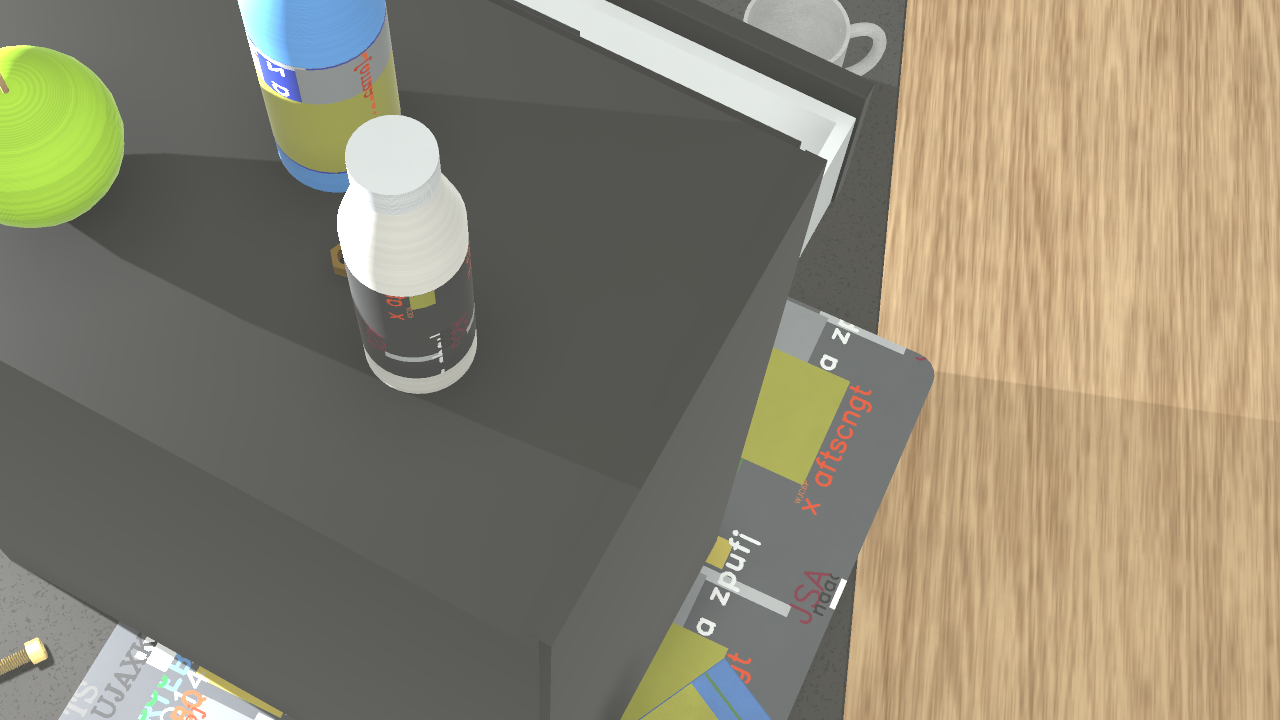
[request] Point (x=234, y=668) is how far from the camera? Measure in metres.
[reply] around 1.059 m
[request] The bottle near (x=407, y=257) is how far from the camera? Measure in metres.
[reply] around 0.572 m
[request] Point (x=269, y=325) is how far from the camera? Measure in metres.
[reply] around 0.677 m
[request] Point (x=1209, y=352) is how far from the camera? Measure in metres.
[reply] around 1.983 m
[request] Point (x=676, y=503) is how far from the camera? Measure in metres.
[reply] around 0.807 m
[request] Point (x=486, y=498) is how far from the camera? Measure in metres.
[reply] around 0.652 m
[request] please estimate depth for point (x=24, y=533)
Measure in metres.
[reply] around 1.019 m
